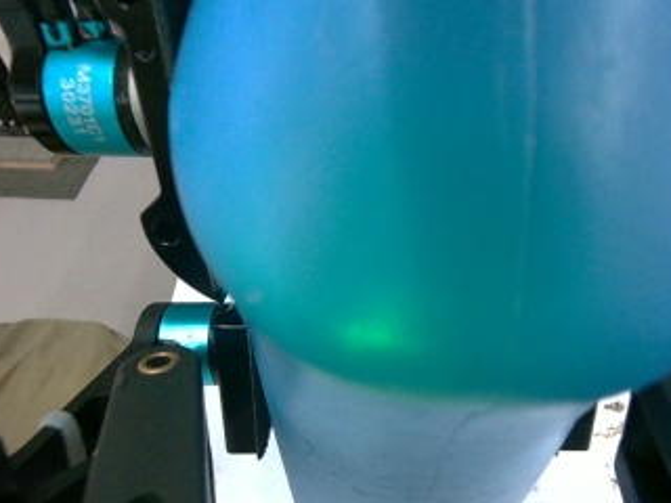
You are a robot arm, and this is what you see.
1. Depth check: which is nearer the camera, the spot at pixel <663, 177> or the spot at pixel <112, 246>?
spot at pixel <663, 177>
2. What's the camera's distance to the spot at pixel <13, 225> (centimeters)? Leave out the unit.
129
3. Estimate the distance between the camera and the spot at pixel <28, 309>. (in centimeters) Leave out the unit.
111
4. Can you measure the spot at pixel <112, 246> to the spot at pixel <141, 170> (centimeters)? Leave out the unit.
33
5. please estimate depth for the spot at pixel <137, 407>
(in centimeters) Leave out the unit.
6
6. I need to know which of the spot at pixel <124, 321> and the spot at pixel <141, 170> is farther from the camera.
spot at pixel <141, 170>
